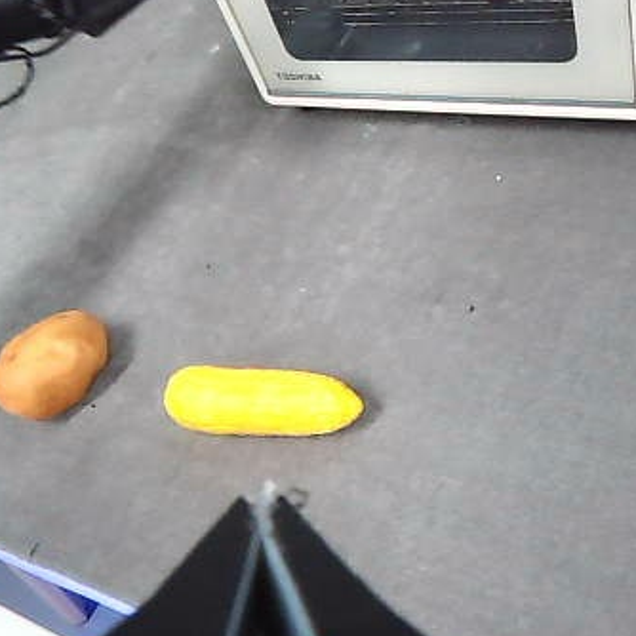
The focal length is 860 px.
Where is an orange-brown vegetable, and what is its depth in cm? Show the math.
Location: (48, 364)
Edges: (27, 330), (75, 403)
Span in the image = √((75 − 27)² + (403 − 330)²) = 87 px
True span ≈ 6.3 cm
Depth = focal length × true span ÷ span in the image = 860 × 6.3 ÷ 87 = 62.3 cm
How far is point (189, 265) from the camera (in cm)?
67.6
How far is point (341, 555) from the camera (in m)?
0.49
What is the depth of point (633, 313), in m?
0.51
